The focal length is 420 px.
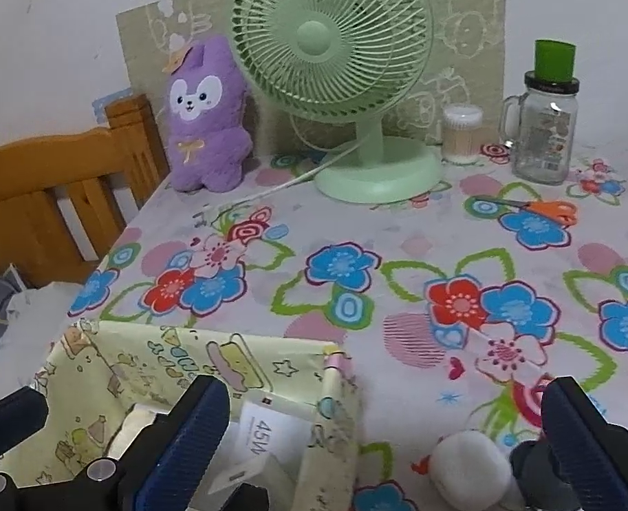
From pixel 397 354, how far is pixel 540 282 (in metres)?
0.16

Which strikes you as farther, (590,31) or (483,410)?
(590,31)

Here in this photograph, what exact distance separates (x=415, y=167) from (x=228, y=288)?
280 millimetres

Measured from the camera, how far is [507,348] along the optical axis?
0.30 meters

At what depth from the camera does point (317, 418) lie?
183 millimetres

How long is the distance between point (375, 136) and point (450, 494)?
428 millimetres

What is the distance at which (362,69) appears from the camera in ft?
1.23

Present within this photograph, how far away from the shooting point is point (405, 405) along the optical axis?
0.28 metres

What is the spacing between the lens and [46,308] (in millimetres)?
560

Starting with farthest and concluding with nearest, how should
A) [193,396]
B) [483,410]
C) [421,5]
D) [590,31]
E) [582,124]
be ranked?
[582,124] → [590,31] → [421,5] → [483,410] → [193,396]

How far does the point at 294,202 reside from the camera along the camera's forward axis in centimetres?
53.9

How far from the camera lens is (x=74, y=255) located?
2.757 feet

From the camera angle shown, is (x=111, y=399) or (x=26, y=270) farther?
(x=26, y=270)

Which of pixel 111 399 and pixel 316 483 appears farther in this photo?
pixel 111 399

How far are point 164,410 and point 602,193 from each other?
1.819 ft

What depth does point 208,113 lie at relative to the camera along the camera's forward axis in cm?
55.1

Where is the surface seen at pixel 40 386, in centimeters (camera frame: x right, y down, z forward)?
(-18.2, 8.1, 22.5)

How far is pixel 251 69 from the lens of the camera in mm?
432

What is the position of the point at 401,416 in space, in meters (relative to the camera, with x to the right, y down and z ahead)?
(0.059, 0.113, 0.277)

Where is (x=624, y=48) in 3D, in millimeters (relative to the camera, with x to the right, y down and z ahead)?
(467, -334, 470)

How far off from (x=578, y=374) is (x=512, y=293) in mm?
103

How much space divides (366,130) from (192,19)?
33.0 centimetres

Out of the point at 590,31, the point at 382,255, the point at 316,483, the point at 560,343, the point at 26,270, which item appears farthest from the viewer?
the point at 26,270
